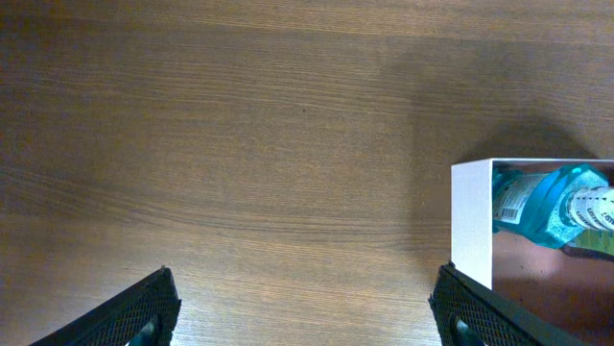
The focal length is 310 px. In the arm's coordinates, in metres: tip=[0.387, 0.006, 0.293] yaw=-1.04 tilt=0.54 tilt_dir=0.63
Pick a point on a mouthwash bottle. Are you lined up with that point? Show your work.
Mouthwash bottle: at (551, 205)
Going straight down, the gripper lands at: (322, 218)
Error right in the picture: about 0.196 m
Error up in the picture: about 0.022 m
Picture right, in the arm's axes = (cos(yaw), sin(yaw)) = (cos(-1.04), sin(-1.04)) = (0.506, -0.862)
Picture up, in the arm's axes = (-sin(yaw), cos(yaw)) = (0.862, 0.506)
Move = error right * picture right + error up * picture up = 0.196 * (0.506, -0.862) + 0.022 * (0.862, 0.506) = (0.118, -0.158) m
New position = tip + move = (0.387, 0.006) + (0.118, -0.158) = (0.505, -0.152) m
Distance to move = sqrt(0.118^2 + (-0.158)^2) = 0.197 m
Lined up (within 0.02 m)? 0.197 >= 0.02, so no
